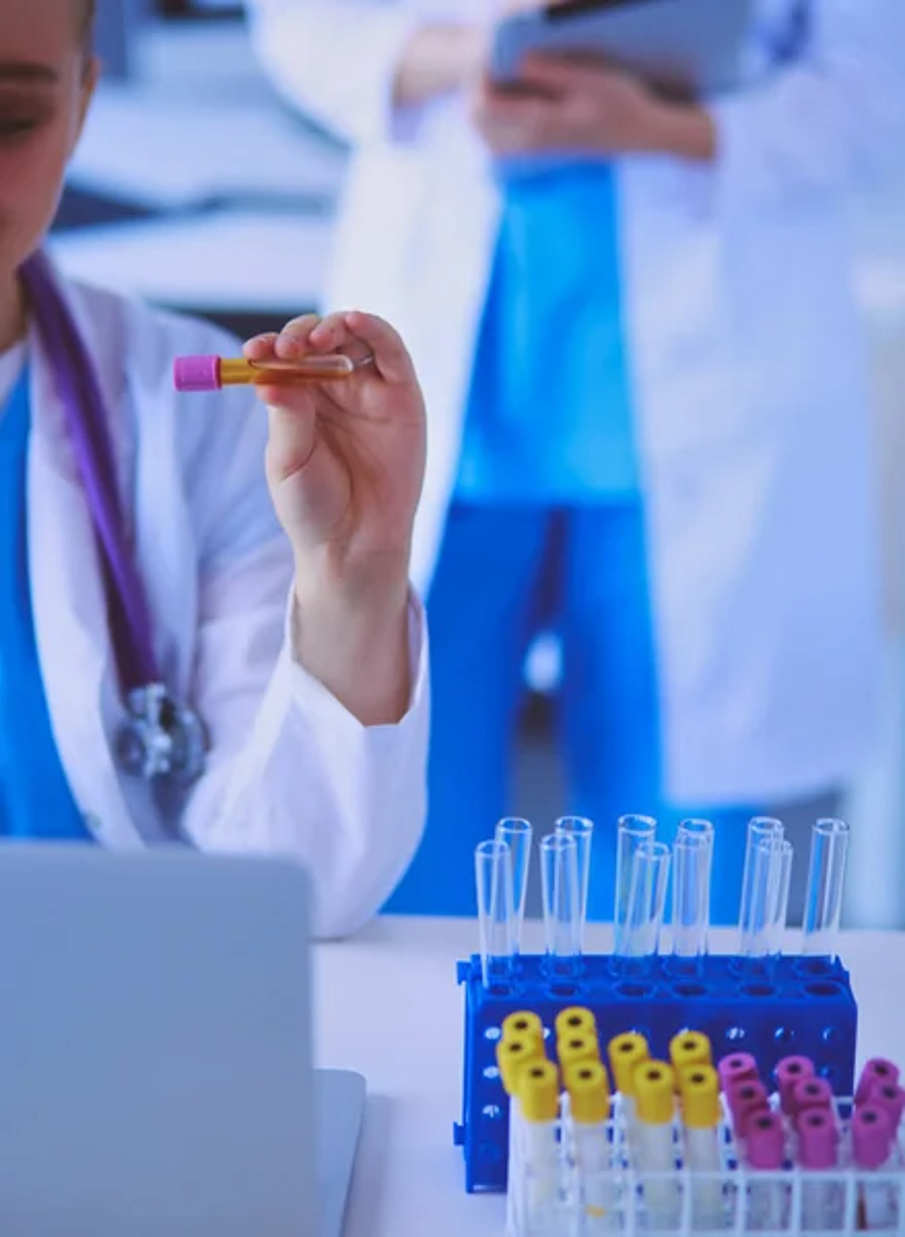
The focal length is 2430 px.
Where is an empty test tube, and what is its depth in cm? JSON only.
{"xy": [825, 887], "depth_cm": 118.5}
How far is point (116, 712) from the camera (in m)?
1.403
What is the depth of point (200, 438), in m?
1.480
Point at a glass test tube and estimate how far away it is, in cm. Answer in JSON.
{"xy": [495, 910], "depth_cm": 115.5}
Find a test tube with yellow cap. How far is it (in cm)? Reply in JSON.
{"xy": [592, 1143], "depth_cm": 105.5}
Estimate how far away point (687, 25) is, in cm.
186.0
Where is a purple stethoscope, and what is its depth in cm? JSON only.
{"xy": [130, 629], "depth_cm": 142.6}
